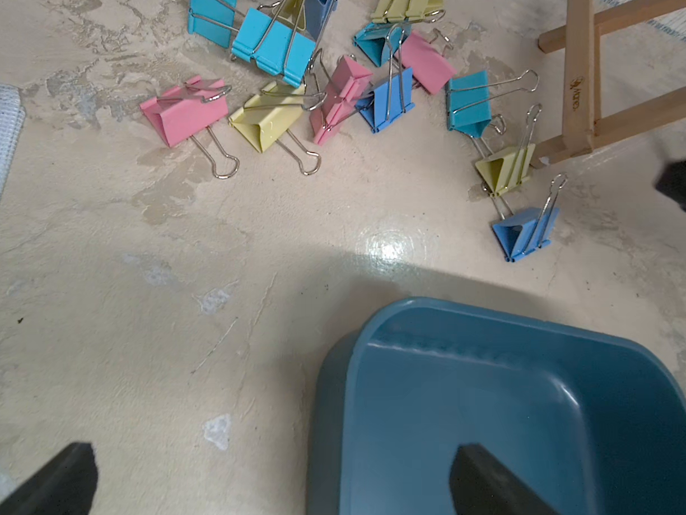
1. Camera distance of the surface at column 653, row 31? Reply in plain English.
Seen from the camera, the surface at column 653, row 31 lies at a depth of 595 millimeters.
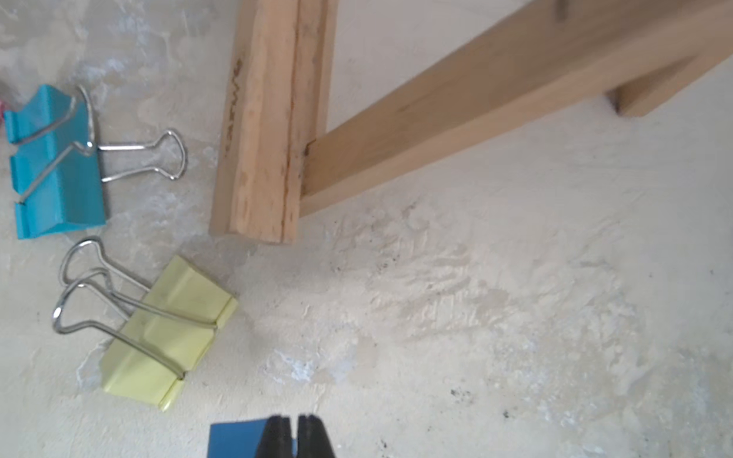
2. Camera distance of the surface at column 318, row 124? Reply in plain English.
Seen from the camera, the surface at column 318, row 124 lies at a depth of 140 millimeters.
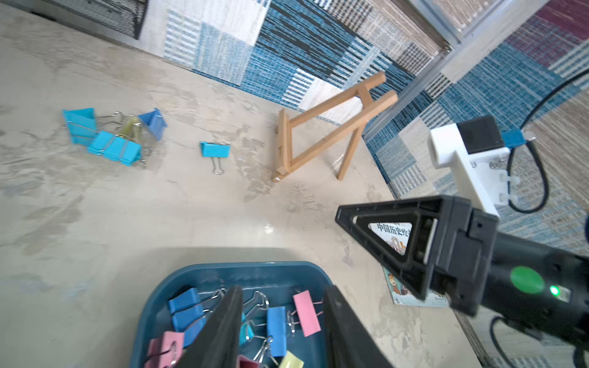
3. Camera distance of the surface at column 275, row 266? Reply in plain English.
Seen from the camera, the surface at column 275, row 266 lies at a depth of 271 millimeters.
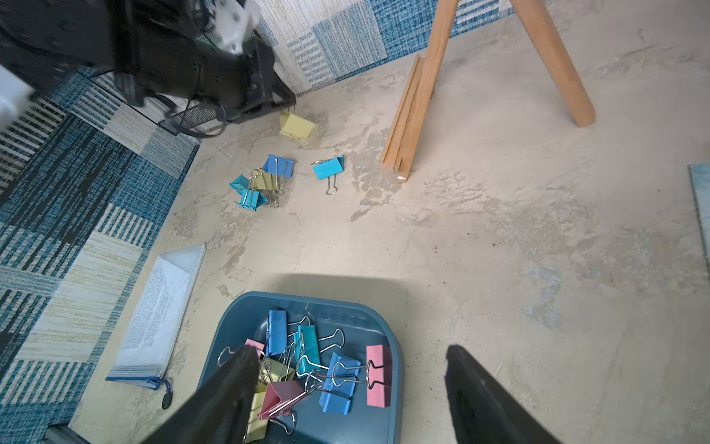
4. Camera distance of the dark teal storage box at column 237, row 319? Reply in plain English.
Seen from the camera, the dark teal storage box at column 237, row 319 lies at a depth of 344 millimeters.
